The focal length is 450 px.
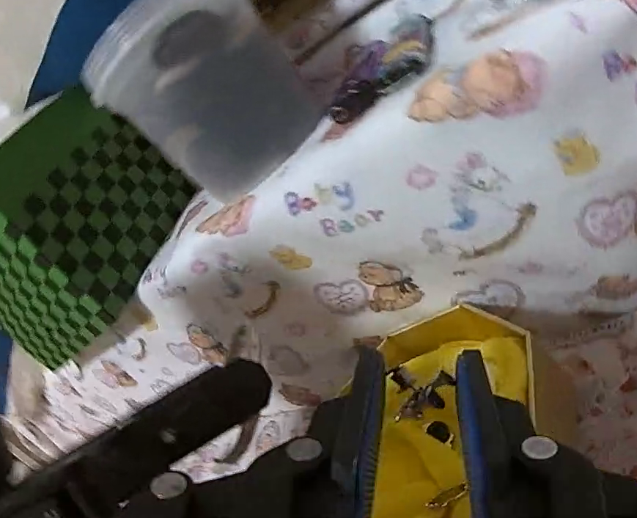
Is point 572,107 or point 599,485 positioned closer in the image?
point 599,485

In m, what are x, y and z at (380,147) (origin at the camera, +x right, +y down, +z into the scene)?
(0.021, -0.039, 0.154)

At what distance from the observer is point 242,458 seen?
0.313 metres

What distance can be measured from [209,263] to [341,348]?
8.5 centimetres

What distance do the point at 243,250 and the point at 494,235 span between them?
113mm

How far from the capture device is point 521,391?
143 millimetres

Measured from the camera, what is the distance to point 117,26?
0.167 metres

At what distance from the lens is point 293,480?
0.238 feet

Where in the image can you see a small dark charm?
[423, 391]

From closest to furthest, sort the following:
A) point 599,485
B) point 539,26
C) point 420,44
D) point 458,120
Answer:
point 599,485 < point 539,26 < point 458,120 < point 420,44

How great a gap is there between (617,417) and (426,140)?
0.453ft

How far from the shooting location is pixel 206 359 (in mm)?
286

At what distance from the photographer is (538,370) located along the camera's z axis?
0.479 feet

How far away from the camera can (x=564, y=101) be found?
4.78 inches

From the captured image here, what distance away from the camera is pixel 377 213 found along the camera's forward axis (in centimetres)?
16.9

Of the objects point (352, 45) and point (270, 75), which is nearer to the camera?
point (270, 75)

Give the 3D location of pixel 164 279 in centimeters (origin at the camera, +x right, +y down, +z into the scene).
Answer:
(-8.8, 1.2, 24.5)

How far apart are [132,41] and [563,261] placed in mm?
205
